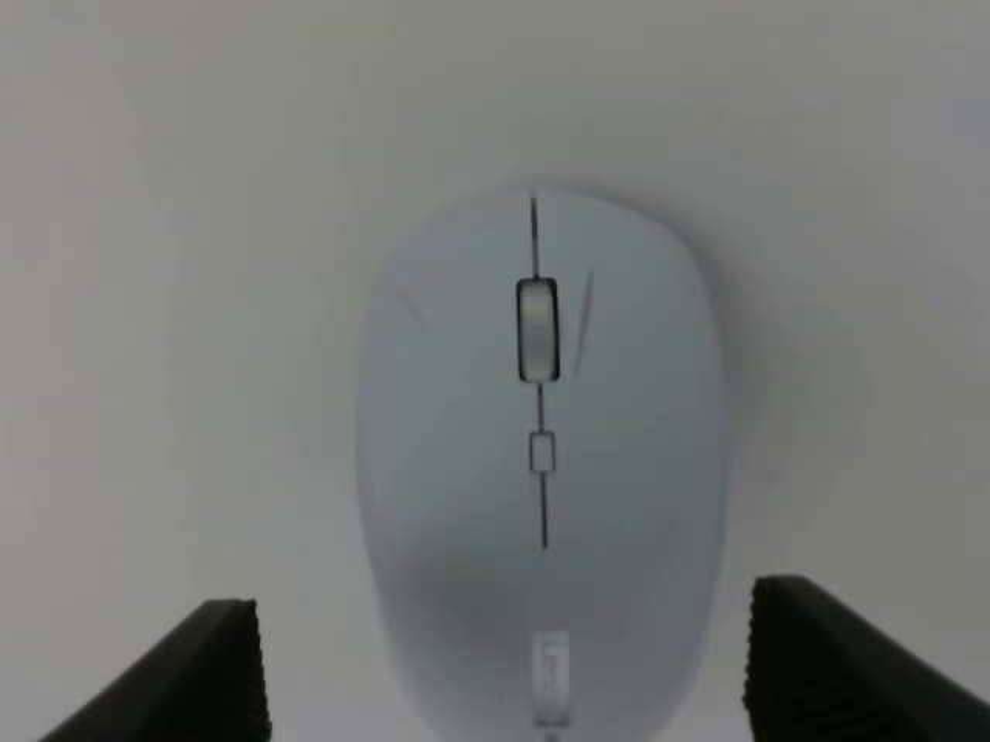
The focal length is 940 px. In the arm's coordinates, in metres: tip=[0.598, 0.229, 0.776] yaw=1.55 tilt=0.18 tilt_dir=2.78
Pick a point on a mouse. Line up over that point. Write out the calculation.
Mouse: pixel (540, 464)
Spot straight below the gripper: (519, 551)
Offset right in the picture ≈ 0.003 m
Offset up in the picture ≈ 0.013 m
Picture right, in the arm's axes = (cos(yaw), sin(yaw)) = (cos(1.55), sin(1.55)) = (0.021, 1.000)
Picture up, in the arm's axes = (-sin(yaw), cos(yaw)) = (-1.000, 0.021)
Move = offset right · picture right + offset up · picture up = 0.003 · (0.021, 1.000) + 0.013 · (-1.000, 0.021) = (-0.013, 0.003) m
Target = tip + move = (0.598, 0.229) + (-0.013, 0.003) = (0.585, 0.232) m
Length of the move = √((-0.013)² + 0.003²) = 0.013 m
Lined up to begin with (within 0.02 m)? 0.013 < 0.02, so yes
